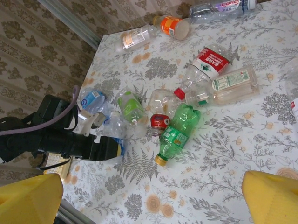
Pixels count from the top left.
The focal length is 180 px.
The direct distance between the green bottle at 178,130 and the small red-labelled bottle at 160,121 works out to 6.1 centimetres.
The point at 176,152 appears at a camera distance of 43.8 centimetres.
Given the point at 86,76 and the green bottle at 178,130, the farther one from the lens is the point at 86,76.
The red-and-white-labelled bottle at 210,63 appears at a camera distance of 46.9 centimetres.
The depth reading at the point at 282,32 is 43.5 centimetres.
